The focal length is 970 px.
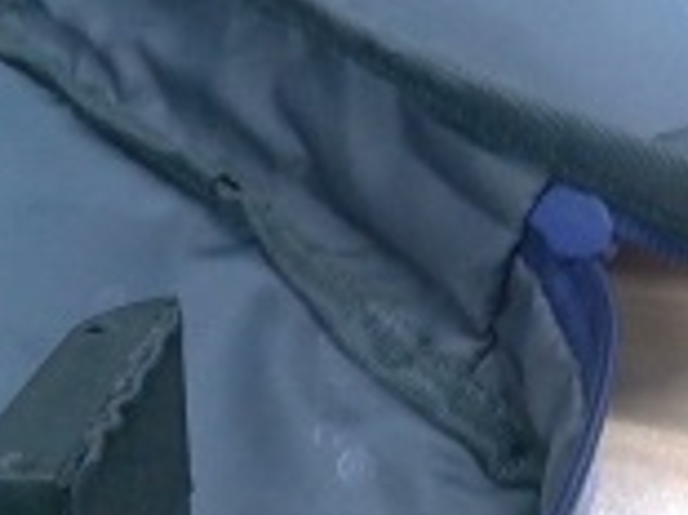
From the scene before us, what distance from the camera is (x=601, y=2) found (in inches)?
7.27

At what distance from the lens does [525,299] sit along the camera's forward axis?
0.154m

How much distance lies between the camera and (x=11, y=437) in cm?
7.3

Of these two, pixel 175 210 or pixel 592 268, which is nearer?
pixel 592 268

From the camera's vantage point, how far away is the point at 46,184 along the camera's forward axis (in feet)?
0.666

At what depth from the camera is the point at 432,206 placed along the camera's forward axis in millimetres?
167

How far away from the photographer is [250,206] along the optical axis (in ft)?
0.621

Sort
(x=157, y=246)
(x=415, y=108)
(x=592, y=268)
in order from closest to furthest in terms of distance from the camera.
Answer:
(x=592, y=268) < (x=415, y=108) < (x=157, y=246)

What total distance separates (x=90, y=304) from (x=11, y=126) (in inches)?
2.06

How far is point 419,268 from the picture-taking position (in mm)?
174

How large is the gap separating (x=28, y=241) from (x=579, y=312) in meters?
0.111

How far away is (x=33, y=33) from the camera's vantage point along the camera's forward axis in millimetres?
227

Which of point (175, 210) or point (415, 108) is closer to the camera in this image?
point (415, 108)

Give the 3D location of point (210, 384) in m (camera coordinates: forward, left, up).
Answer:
(0.171, 0.023, -0.022)

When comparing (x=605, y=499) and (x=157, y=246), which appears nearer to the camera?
(x=605, y=499)

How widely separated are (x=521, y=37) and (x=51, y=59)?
0.111 m

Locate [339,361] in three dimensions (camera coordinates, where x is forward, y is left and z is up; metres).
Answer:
(0.172, 0.001, -0.019)

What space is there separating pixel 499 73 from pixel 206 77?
0.069 metres

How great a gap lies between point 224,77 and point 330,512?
9.1 centimetres

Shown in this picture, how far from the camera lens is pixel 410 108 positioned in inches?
6.60

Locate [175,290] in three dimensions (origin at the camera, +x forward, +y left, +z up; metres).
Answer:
(0.184, 0.032, -0.006)

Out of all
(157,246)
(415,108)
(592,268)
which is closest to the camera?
(592,268)

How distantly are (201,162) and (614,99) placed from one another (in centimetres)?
8.4
